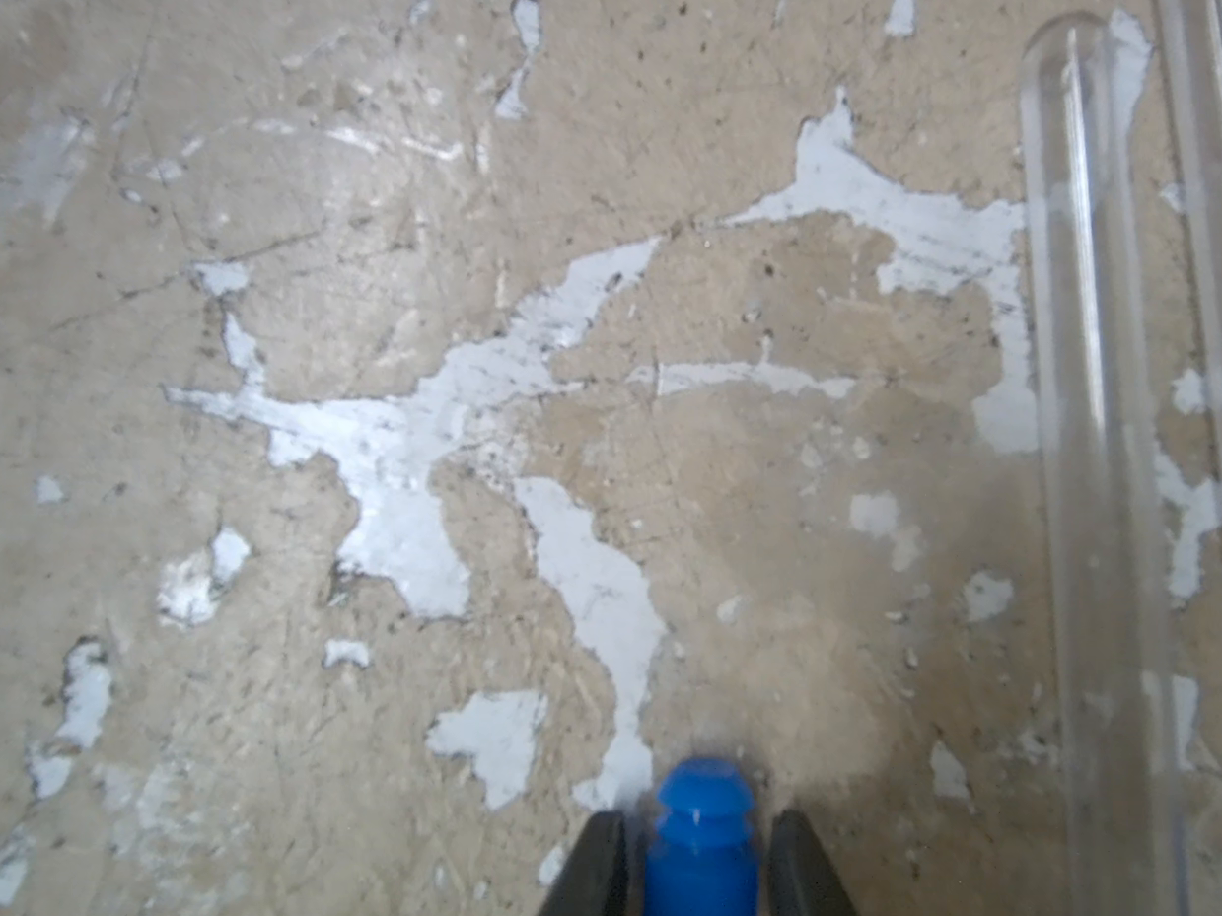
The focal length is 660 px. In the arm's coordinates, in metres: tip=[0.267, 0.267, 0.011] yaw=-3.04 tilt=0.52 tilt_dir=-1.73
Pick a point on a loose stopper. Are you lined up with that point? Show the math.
Loose stopper: pixel (700, 870)
Where the gripper would land: (700, 853)
Gap right in the image ≈ -0.002 m
Gap up in the image ≈ 0.001 m
Image right, in the arm's axes = (cos(yaw), sin(yaw)) = (cos(-3.04), sin(-3.04)) = (-0.995, -0.101)
Image up, in the arm's axes = (-sin(yaw), cos(yaw)) = (0.101, -0.995)
Move = gap right × image right + gap up × image up = -0.002 × (-0.995, -0.101) + 0.001 × (0.101, -0.995) = (0.002, -0.001) m
New position = tip + move = (0.267, 0.267) + (0.002, -0.001) = (0.269, 0.266) m
Distance to move = √(0.002² + (-0.001)²) = 0.002 m
Lined up (within 0.02 m)? 0.002 < 0.02, so yes
